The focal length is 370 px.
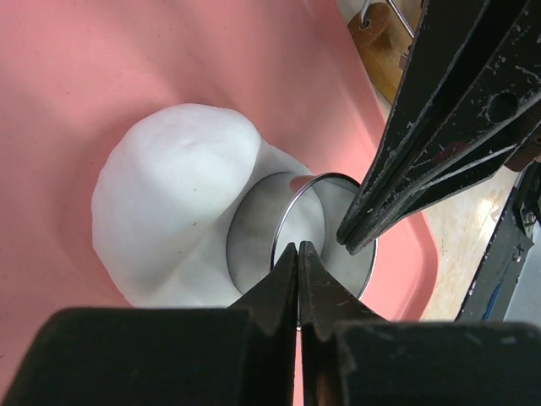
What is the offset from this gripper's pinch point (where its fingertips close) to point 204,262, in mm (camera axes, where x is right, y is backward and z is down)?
(-39, -5, 5)

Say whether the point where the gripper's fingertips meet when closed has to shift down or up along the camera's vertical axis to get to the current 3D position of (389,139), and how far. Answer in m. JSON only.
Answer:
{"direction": "up", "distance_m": 0.043}

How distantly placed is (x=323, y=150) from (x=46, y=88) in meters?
0.128

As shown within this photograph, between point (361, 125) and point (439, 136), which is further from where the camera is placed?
point (361, 125)

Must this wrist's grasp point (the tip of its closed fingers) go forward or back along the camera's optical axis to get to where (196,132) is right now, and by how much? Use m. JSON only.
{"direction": "back", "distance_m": 0.029}

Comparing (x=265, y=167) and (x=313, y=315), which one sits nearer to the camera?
(x=313, y=315)

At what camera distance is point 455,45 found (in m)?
0.108

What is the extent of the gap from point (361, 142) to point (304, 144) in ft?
0.157

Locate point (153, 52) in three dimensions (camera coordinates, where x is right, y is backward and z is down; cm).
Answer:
(-4.3, -13.7, -5.5)

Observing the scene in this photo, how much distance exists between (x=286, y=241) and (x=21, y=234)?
0.349 ft

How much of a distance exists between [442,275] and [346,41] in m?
0.234

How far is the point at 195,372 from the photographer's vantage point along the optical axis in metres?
0.031

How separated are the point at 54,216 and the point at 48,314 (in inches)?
1.31

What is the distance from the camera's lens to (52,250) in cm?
12.6

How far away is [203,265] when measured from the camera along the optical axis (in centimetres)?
15.4

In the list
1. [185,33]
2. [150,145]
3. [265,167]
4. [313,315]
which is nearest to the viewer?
[313,315]

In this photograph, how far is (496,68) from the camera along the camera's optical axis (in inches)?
3.99

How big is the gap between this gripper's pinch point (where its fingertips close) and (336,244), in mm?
53

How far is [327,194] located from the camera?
0.184 meters

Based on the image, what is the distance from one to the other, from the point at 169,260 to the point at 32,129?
5.8cm

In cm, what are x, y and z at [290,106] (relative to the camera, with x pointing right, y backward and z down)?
(1.0, -18.1, -4.8)

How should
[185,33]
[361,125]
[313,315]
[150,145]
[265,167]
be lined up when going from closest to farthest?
[313,315] < [150,145] < [185,33] < [265,167] < [361,125]

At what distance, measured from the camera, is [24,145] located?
0.117m

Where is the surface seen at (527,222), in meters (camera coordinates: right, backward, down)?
(0.326, -0.435, 0.024)

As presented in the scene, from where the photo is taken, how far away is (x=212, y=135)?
0.122 metres

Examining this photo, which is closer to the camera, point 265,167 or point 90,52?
point 90,52

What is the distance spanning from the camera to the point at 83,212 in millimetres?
130
